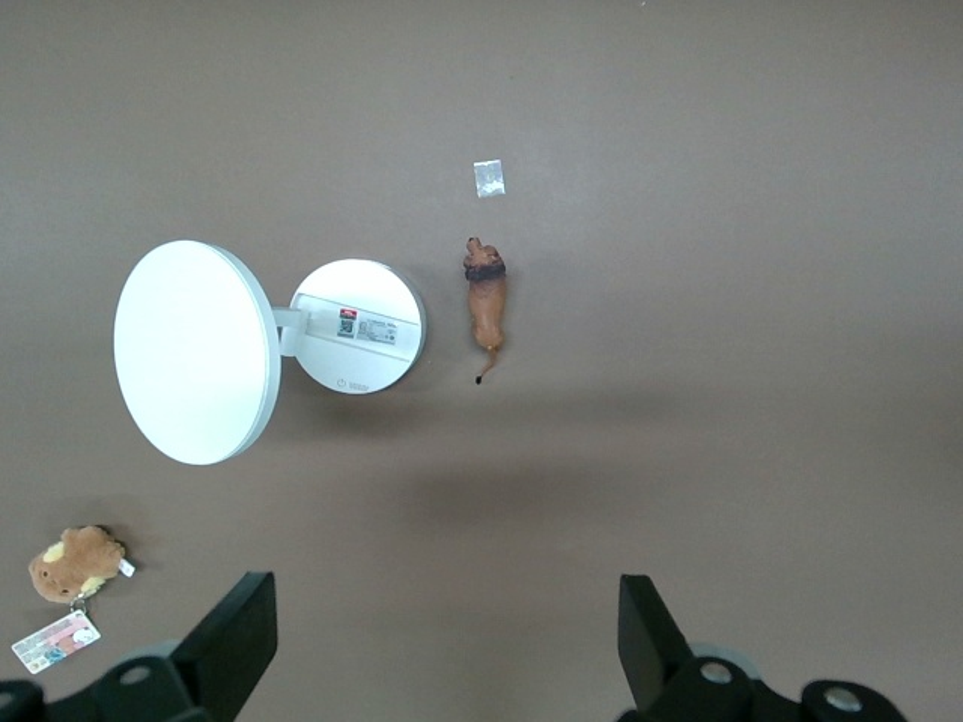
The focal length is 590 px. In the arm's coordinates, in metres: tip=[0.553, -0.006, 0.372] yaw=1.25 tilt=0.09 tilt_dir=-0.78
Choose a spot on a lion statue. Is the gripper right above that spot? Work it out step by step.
Lion statue: pixel (486, 301)
Going straight down, the gripper lands at: (492, 364)
Offset right in the image ≈ -0.002 m
Offset up in the image ≈ 0.060 m
Image right, in the arm's axes = (cos(yaw), sin(yaw)) = (cos(1.25), sin(1.25)) = (0.315, 0.949)
Image up, in the arm's axes = (-sin(yaw), cos(yaw)) = (-0.949, 0.315)
Move = offset right × image right + offset up × image up = -0.002 × (0.315, 0.949) + 0.060 × (-0.949, 0.315) = (-0.058, 0.017) m
Goal = tip + move = (0.553, -0.006) + (-0.058, 0.017) = (0.495, 0.011) m
Distance to move = √((-0.058)² + 0.017²) = 0.060 m
Lined up (within 0.02 m)? 0.060 ≥ 0.02, so no
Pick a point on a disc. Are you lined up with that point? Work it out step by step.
Disc: pixel (360, 325)
Going straight down, the gripper lands at: (492, 364)
Offset right in the image ≈ -0.114 m
Offset up in the image ≈ 0.039 m
Image right, in the arm's axes = (cos(yaw), sin(yaw)) = (cos(1.25), sin(1.25)) = (0.315, 0.949)
Image up, in the arm's axes = (-sin(yaw), cos(yaw)) = (-0.949, 0.315)
Move = offset right × image right + offset up × image up = -0.114 × (0.315, 0.949) + 0.039 × (-0.949, 0.315) = (-0.073, -0.096) m
Goal = tip + move = (0.553, -0.006) + (-0.073, -0.096) = (0.480, -0.102) m
Distance to move = √((-0.073)² + (-0.096)²) = 0.121 m
Lined up (within 0.02 m)? 0.121 ≥ 0.02, so no
